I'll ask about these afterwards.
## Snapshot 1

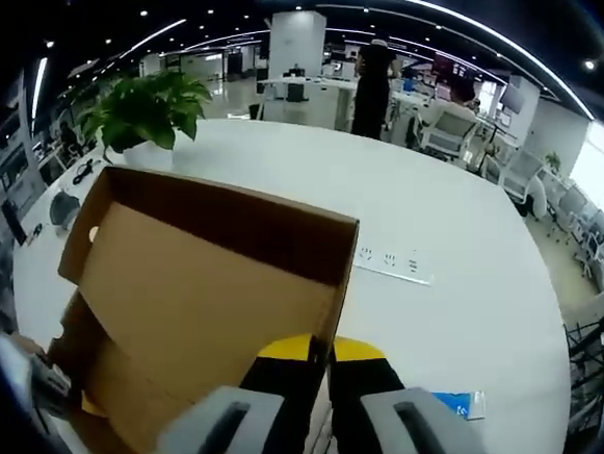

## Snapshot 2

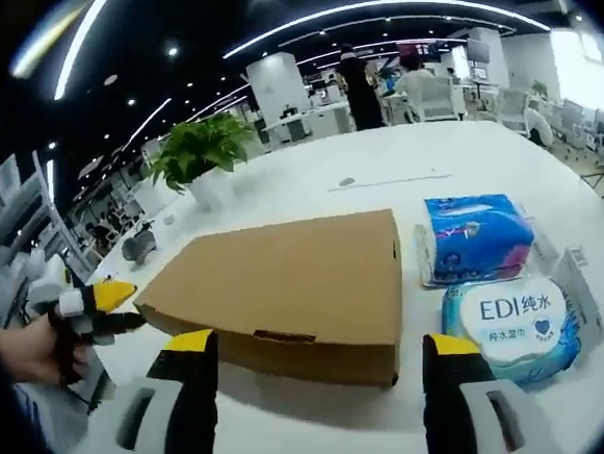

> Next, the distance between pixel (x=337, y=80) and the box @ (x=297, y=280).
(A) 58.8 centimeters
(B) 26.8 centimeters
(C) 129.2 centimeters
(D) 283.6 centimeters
D
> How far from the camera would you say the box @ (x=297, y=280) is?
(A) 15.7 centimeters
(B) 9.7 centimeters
A
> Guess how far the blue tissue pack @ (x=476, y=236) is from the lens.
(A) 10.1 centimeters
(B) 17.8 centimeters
B
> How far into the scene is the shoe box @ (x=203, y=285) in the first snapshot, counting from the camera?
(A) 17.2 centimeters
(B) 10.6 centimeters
A
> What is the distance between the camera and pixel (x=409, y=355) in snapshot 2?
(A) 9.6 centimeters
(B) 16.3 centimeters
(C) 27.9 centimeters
B
